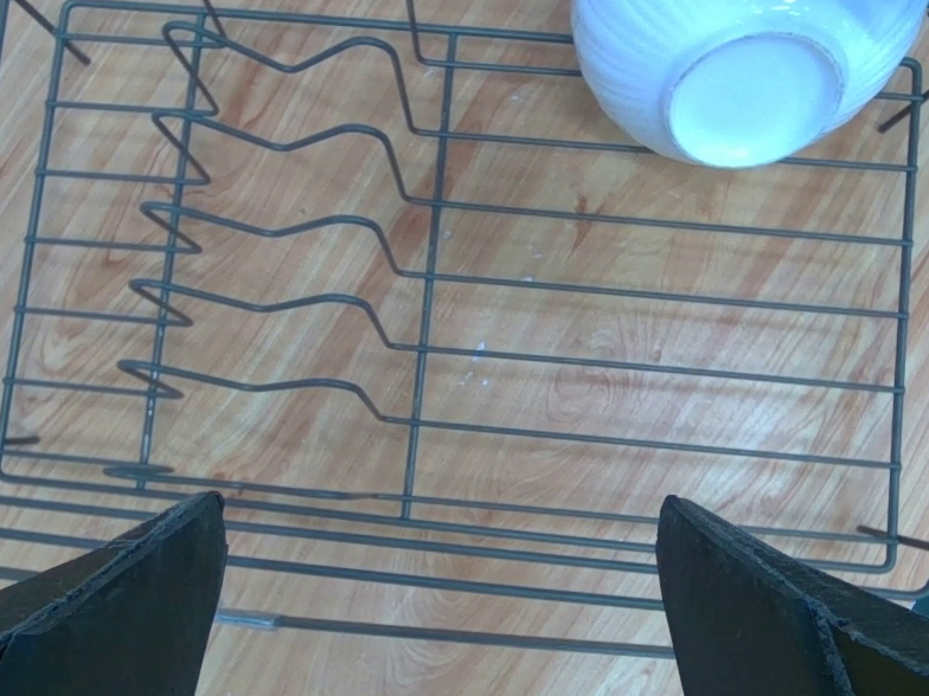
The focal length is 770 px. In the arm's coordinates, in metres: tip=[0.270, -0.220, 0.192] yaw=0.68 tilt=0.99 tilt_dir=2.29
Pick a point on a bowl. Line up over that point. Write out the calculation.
Bowl: at (731, 73)
Going straight down, the gripper lands at: (473, 513)
Offset right in the picture ~ 0.083 m
Offset up in the picture ~ 0.136 m
Picture right, in the arm's axes = (cos(yaw), sin(yaw)) = (cos(0.68), sin(0.68)) = (0.778, 0.629)
Picture up, in the arm's axes = (-sin(yaw), cos(yaw)) = (-0.629, 0.778)
Move = offset right * picture right + offset up * picture up = 0.083 * (0.778, 0.629) + 0.136 * (-0.629, 0.778) = (-0.021, 0.158) m
Target = tip + move = (0.270, -0.220) + (-0.021, 0.158) = (0.249, -0.062) m
Length of the move = sqrt((-0.021)**2 + 0.158**2) = 0.159 m
Lined up already (within 0.02 m)? 0.159 >= 0.02, so no
